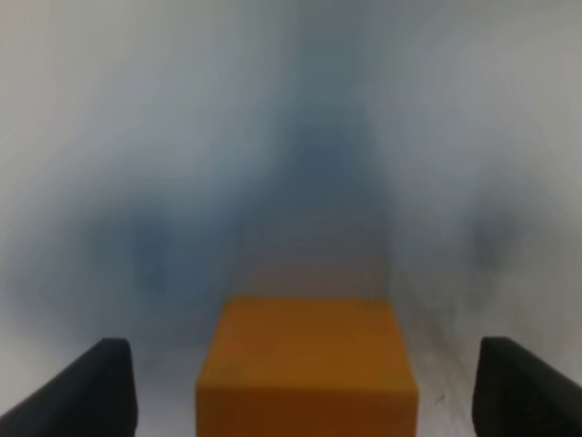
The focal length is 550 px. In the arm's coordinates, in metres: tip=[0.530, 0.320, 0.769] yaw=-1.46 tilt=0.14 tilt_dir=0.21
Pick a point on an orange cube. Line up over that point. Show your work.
Orange cube: pixel (308, 365)
Spot straight below the gripper: (310, 356)
Error right in the picture ≈ -0.001 m
Error up in the picture ≈ 0.006 m
Picture right, in the arm's axes = (cos(yaw), sin(yaw)) = (cos(-1.46), sin(-1.46)) = (0.111, -0.994)
Picture up, in the arm's axes = (-sin(yaw), cos(yaw)) = (0.994, 0.111)
Move = error right × picture right + error up × picture up = -0.001 × (0.111, -0.994) + 0.006 × (0.994, 0.111) = (0.006, 0.002) m
Goal = tip + move = (0.530, 0.320) + (0.006, 0.002) = (0.536, 0.322) m
Distance to move = √(0.006² + 0.002²) = 0.006 m
Lined up already (within 0.02 m)? 0.006 < 0.02, so yes
